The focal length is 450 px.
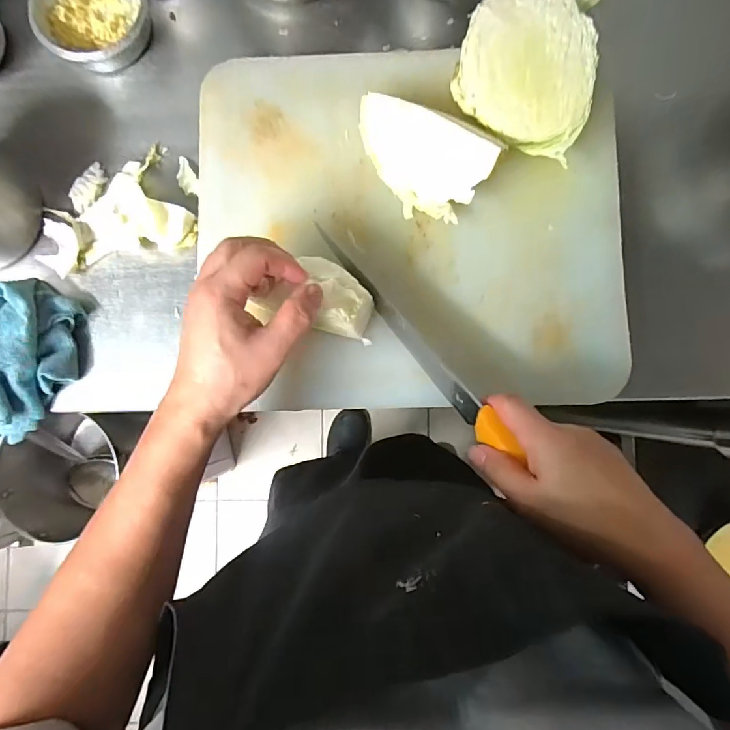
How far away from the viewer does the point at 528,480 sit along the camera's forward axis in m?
0.302

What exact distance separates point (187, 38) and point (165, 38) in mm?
23

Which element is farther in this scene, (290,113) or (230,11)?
(230,11)

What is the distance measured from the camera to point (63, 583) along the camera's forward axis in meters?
0.281

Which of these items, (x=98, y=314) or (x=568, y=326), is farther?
(x=98, y=314)

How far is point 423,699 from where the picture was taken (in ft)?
0.647

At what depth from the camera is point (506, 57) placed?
1.212 ft

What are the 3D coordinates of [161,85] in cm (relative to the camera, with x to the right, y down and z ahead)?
(-21.7, -29.9, 48.0)

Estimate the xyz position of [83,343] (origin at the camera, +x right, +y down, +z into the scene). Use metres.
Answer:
(-0.286, -0.022, 0.457)

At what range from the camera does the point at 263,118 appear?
1.427 feet

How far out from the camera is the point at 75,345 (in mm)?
444

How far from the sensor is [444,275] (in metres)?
0.415

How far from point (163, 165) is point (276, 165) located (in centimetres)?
13.1

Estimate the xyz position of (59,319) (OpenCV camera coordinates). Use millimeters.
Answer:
(-296, -44, 435)

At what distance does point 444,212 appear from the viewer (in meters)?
0.403

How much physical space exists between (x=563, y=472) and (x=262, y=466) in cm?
114.9

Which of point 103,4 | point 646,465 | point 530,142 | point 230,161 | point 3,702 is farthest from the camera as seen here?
point 646,465

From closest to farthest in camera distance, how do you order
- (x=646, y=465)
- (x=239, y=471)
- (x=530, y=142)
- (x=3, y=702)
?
(x=3, y=702) < (x=530, y=142) < (x=646, y=465) < (x=239, y=471)

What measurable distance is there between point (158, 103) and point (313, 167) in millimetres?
198

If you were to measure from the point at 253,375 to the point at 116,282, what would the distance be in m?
0.250

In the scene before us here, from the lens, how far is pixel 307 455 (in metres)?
1.328

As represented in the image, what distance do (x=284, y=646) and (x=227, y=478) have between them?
46.41 inches

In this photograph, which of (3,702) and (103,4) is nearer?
(3,702)
